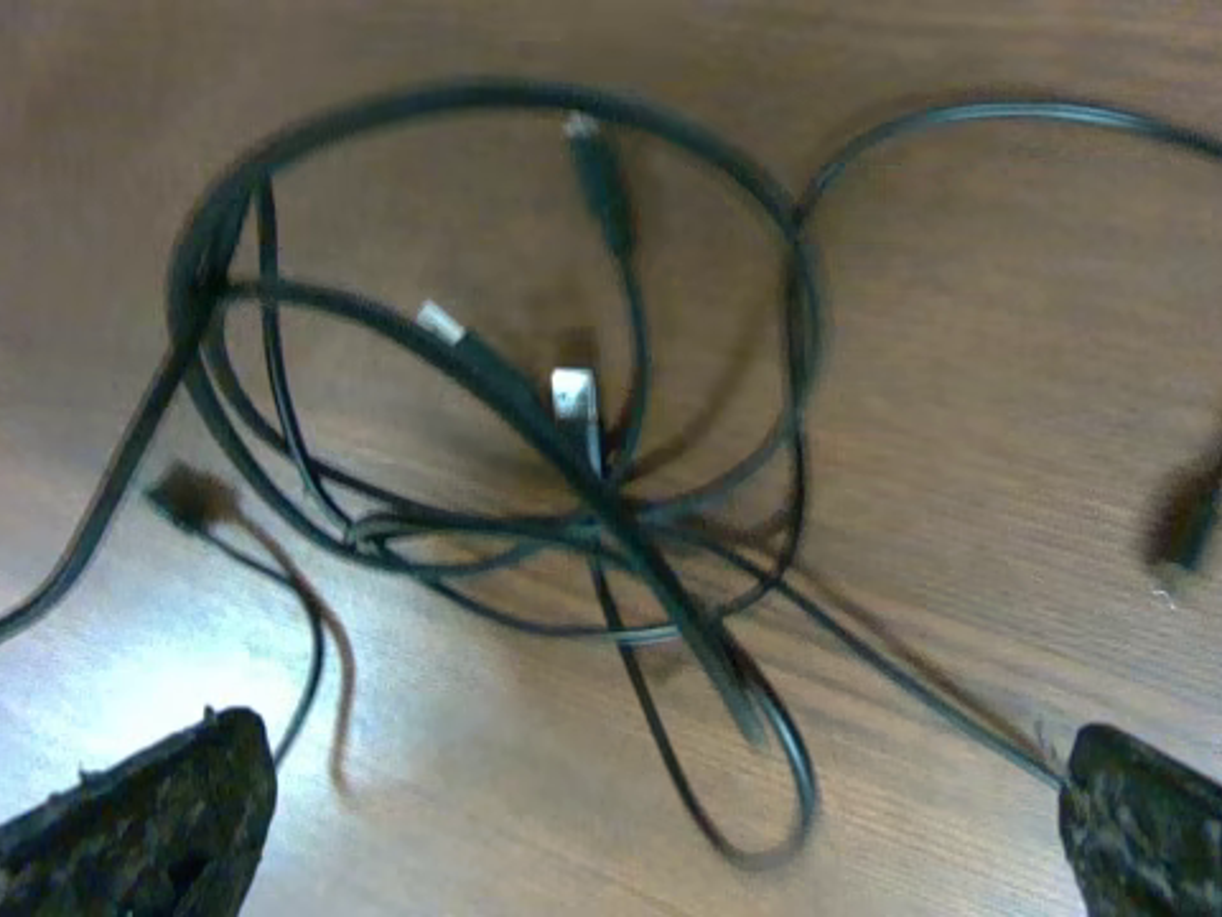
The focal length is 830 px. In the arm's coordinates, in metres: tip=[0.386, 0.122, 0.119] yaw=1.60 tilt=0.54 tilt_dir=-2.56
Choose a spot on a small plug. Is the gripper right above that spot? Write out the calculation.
Small plug: at (1187, 513)
Going straight down, the gripper lands at: (825, 604)
Gap right in the picture ≈ 0.084 m
Gap up in the picture ≈ 0.026 m
Picture right, in the arm's axes = (cos(yaw), sin(yaw)) = (cos(1.60), sin(1.60)) = (-0.029, 1.000)
Picture up, in the arm's axes = (-sin(yaw), cos(yaw)) = (-1.000, -0.029)
Move = gap right × picture right + gap up × picture up = 0.084 × (-0.029, 1.000) + 0.026 × (-1.000, -0.029) = (-0.028, 0.083) m
New position = tip + move = (0.386, 0.122) + (-0.028, 0.083) = (0.358, 0.205) m
Length of the move = √((-0.028)² + 0.083²) = 0.088 m
Lined up (within 0.02 m)? 0.088 ≥ 0.02, so no
